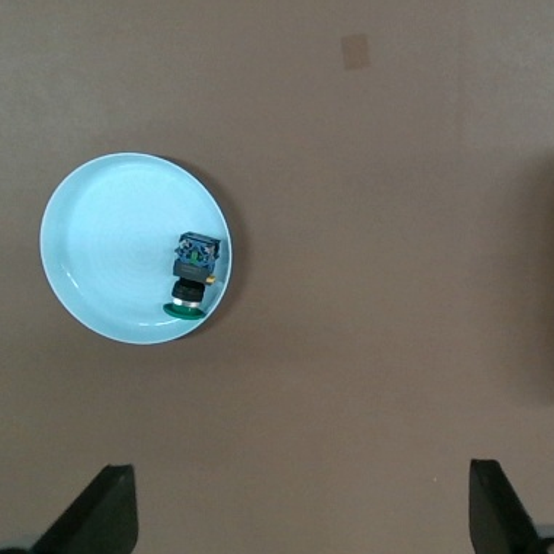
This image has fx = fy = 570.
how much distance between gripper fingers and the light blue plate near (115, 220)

44.5 centimetres

